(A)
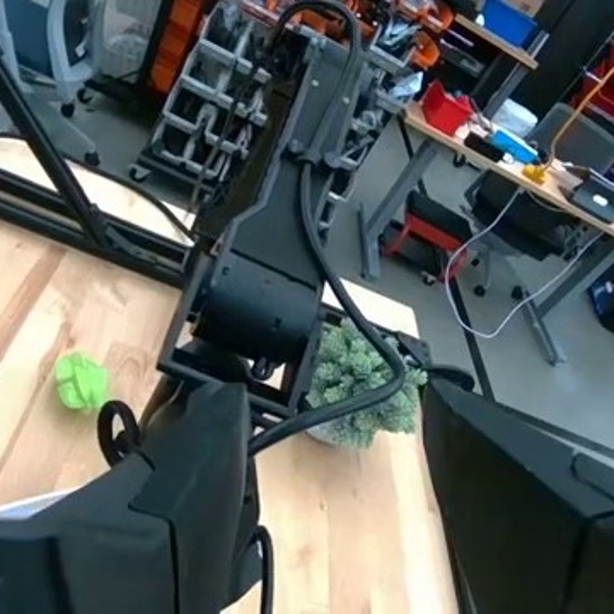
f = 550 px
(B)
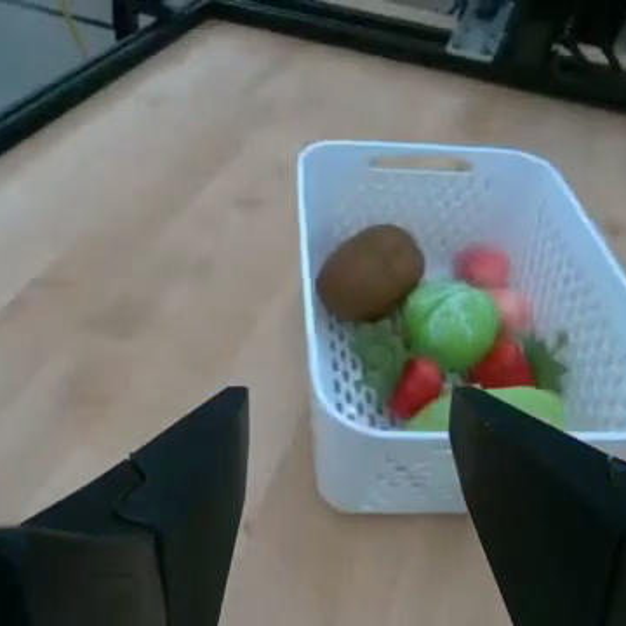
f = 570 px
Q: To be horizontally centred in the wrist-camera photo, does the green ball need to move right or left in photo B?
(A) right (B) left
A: B
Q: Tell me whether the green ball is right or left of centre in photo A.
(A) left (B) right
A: A
